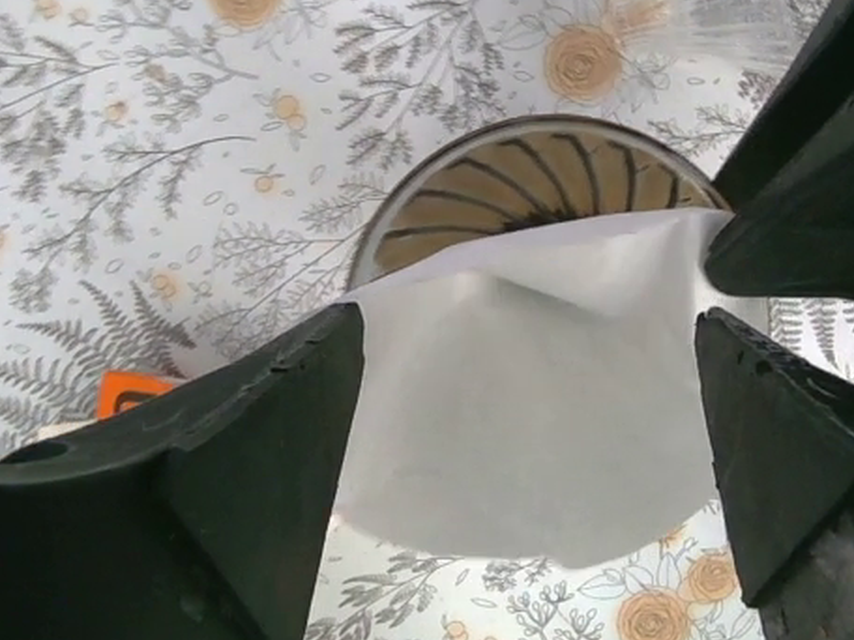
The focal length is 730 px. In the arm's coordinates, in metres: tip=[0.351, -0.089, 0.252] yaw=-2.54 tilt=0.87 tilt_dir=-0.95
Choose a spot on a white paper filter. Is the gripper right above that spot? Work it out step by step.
White paper filter: at (529, 423)
Going straight down, the gripper lands at: (526, 318)
Gap right in the image: about 0.000 m
Gap up in the image: about -0.027 m
Image right, in the arm's axes = (cos(yaw), sin(yaw)) = (cos(-2.54), sin(-2.54)) = (-0.824, -0.566)
Image up, in the arm's axes = (-sin(yaw), cos(yaw)) = (0.566, -0.824)
Move = gap right * image right + gap up * image up = 0.000 * (-0.824, -0.566) + (-0.027) * (0.566, -0.824) = (-0.015, 0.022) m
New position = tip + move = (0.351, -0.089) + (-0.015, 0.022) = (0.336, -0.067) m
Distance to move = sqrt((-0.015)^2 + 0.022^2) = 0.027 m
Lined up (within 0.02 m)? 0.027 >= 0.02, so no
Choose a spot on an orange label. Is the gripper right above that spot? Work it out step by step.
Orange label: at (126, 390)
Going straight down, the gripper lands at: (526, 318)
Gap right in the image: about -0.194 m
Gap up in the image: about -0.058 m
Image right, in the arm's axes = (cos(yaw), sin(yaw)) = (cos(-2.54), sin(-2.54)) = (-0.824, -0.566)
Image up, in the arm's axes = (-sin(yaw), cos(yaw)) = (0.566, -0.824)
Move = gap right * image right + gap up * image up = -0.194 * (-0.824, -0.566) + (-0.058) * (0.566, -0.824) = (0.127, 0.158) m
New position = tip + move = (0.351, -0.089) + (0.127, 0.158) = (0.478, 0.069) m
Distance to move = sqrt(0.127^2 + 0.158^2) = 0.203 m
Lined up (within 0.02 m)? 0.203 >= 0.02, so no
